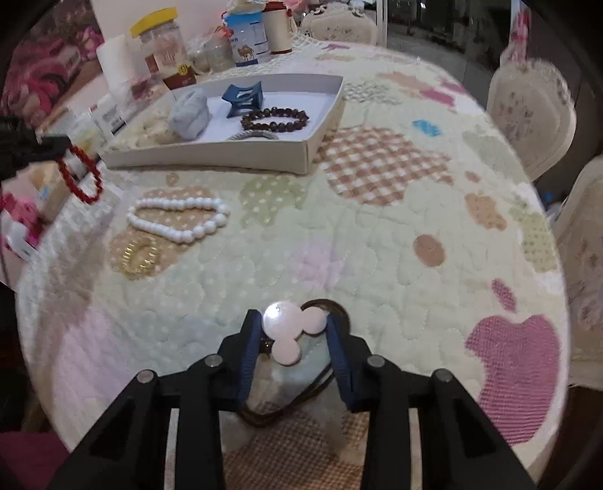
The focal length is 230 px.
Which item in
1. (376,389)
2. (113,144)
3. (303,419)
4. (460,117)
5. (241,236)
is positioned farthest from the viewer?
(460,117)

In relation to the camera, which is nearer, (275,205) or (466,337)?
(466,337)

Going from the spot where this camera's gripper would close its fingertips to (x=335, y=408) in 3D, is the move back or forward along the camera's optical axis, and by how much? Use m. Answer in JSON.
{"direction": "back", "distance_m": 0.027}

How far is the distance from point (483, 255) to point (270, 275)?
164mm

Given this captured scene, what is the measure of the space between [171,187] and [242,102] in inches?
5.64

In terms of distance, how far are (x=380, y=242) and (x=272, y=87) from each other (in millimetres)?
312

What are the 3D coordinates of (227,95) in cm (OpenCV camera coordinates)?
(-8.4, -21.3, 24.0)

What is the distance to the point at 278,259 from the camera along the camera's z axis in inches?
5.93

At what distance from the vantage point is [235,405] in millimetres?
66

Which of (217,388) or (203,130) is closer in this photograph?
(217,388)

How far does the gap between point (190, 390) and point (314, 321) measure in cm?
7.8

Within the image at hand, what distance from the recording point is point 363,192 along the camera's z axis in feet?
0.566

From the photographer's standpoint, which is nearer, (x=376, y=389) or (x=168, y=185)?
(x=376, y=389)

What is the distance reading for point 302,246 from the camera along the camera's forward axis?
6.04 inches

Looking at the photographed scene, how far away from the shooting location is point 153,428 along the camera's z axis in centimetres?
4.8

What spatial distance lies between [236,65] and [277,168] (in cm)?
54.9

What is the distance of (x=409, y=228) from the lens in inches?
5.98

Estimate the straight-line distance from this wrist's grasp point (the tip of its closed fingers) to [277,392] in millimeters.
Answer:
42

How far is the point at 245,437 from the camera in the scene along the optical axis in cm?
9.8

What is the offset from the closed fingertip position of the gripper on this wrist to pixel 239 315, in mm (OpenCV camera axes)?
(-32, -2, 5)

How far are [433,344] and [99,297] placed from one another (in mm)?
260

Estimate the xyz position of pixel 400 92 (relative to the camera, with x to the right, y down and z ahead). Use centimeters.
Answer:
(18.7, -28.3, 28.5)

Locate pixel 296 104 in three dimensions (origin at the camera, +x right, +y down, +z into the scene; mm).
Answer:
(8, -207, 262)

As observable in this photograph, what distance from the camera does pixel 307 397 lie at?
107 mm

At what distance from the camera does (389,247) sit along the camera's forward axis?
0.146m

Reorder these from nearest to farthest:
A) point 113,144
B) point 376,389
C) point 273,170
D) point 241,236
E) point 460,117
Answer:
point 376,389 < point 241,236 < point 273,170 < point 113,144 < point 460,117

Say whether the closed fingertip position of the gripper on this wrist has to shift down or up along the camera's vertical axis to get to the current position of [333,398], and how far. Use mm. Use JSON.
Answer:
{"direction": "down", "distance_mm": 38}
